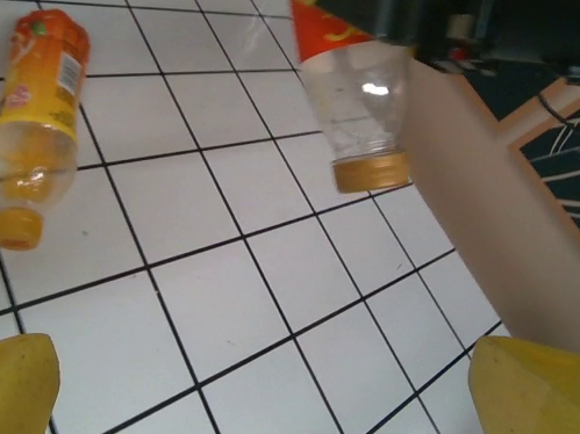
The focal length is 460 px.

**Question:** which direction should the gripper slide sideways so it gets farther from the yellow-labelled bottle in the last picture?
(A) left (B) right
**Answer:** B

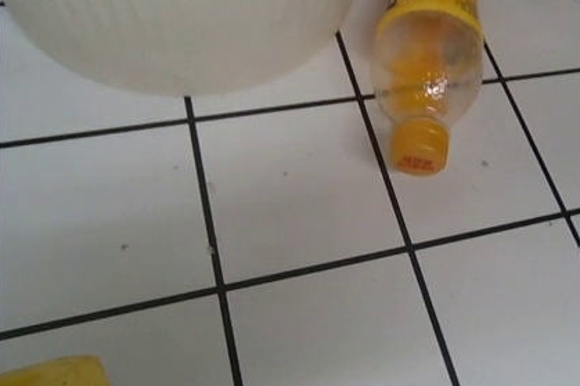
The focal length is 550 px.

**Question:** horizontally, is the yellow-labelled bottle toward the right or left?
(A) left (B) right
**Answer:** B

